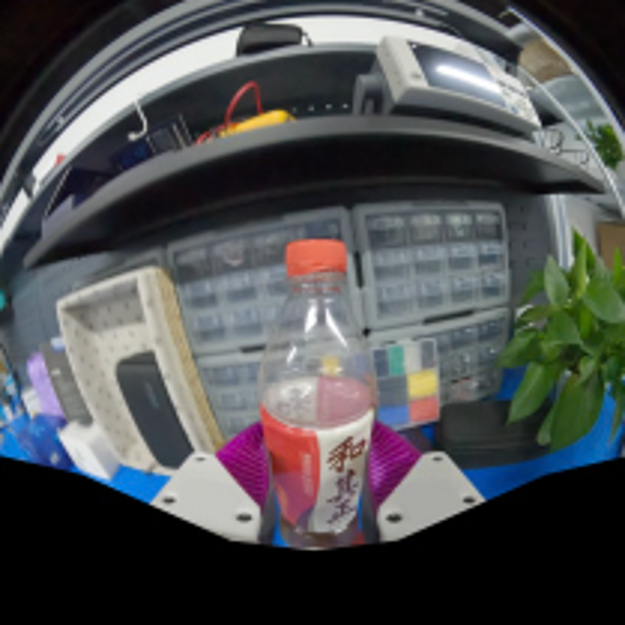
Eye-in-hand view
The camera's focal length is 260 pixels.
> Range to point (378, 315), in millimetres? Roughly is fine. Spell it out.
three hundred seventy-two millimetres
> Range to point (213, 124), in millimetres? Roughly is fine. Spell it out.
four hundred twenty-one millimetres
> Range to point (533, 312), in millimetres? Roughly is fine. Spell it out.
three hundred twenty-three millimetres
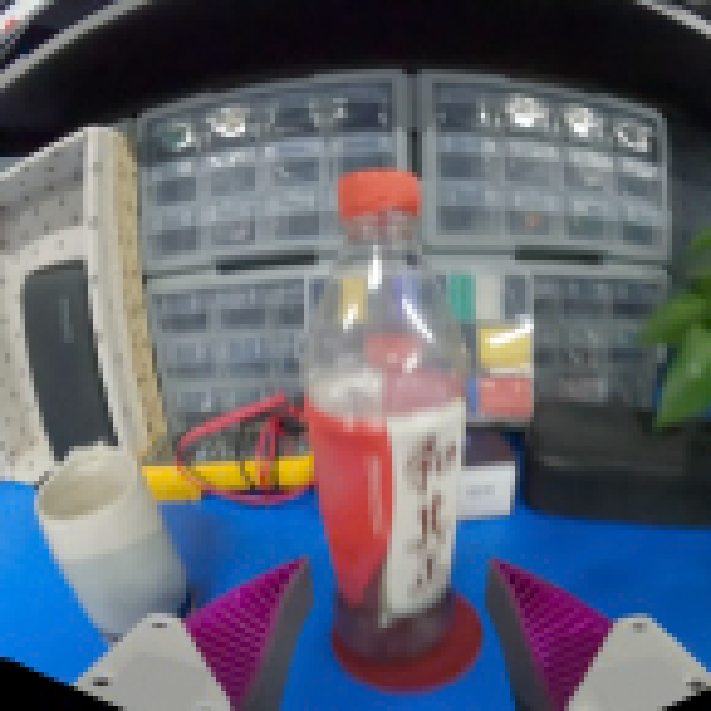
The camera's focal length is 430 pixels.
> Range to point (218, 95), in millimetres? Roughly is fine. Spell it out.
three hundred forty-six millimetres
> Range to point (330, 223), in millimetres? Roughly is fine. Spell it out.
three hundred eighty millimetres
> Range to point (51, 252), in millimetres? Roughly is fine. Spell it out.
three hundred eighty millimetres
